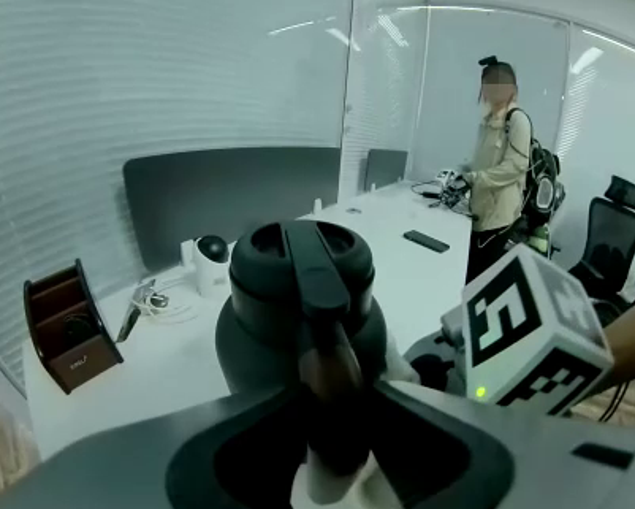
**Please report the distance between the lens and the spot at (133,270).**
Approx. 45.6 cm

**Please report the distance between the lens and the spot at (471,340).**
Approx. 12.8 cm

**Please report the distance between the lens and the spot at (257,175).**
Approx. 64.8 cm

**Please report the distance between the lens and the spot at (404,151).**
Approx. 169.3 cm

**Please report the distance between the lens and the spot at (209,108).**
Approx. 50.5 cm

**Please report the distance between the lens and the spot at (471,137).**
Approx. 155.2 cm

